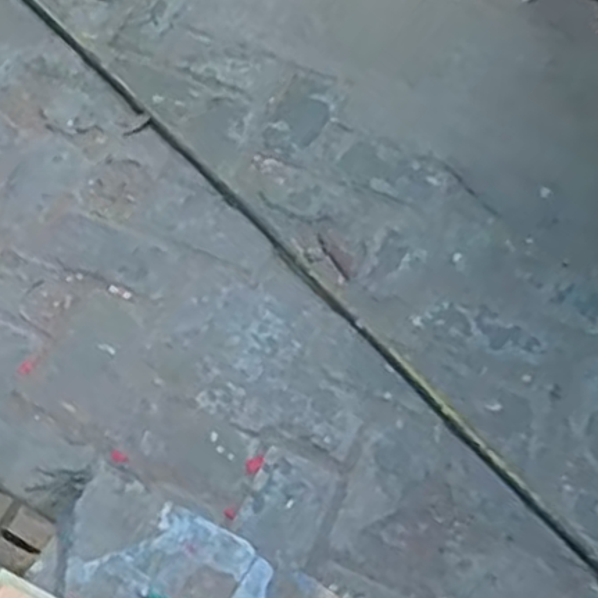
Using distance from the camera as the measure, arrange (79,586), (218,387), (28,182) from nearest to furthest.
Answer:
(79,586)
(218,387)
(28,182)

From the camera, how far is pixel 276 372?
124.4 centimetres

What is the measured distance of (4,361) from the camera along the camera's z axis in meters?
1.19

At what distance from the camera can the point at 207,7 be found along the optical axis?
1.64m

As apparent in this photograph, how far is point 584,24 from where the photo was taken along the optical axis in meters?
1.73

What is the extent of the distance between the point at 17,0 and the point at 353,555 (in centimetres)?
110.7

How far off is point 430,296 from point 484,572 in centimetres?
38.5

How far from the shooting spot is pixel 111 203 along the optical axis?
137.2 centimetres

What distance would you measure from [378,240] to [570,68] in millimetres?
530

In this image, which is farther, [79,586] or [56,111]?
[56,111]

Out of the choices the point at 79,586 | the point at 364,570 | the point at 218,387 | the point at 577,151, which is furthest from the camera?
the point at 577,151

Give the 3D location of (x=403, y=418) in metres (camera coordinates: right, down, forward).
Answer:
(0.129, 0.150, 1.221)

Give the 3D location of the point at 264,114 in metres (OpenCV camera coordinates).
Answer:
(-0.058, -0.299, 1.499)

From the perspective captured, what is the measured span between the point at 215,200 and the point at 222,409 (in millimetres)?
343

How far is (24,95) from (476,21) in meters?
0.83

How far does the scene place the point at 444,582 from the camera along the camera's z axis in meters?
1.12

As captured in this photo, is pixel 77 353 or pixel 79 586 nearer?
pixel 79 586

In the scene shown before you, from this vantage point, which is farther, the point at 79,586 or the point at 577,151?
the point at 577,151

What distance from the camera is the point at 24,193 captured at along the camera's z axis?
1.36m

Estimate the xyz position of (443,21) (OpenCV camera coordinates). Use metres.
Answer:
(0.257, -0.503, 1.700)

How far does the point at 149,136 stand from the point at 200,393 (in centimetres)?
45.8

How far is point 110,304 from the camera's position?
4.152 feet

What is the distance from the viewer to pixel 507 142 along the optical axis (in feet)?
5.03
